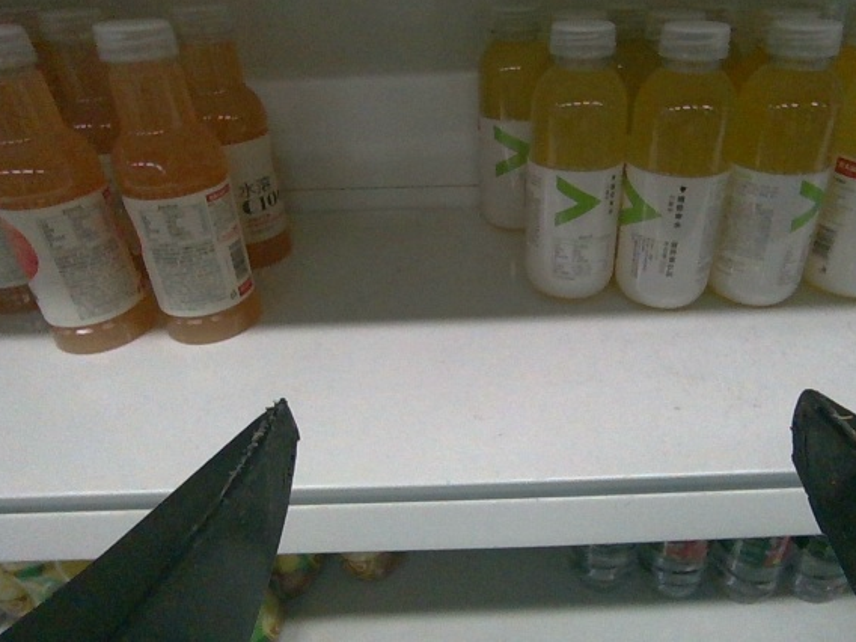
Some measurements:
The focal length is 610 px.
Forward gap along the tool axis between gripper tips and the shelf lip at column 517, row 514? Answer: Around 5.2 inches forward.
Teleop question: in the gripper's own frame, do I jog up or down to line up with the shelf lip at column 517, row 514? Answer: The gripper should go down.
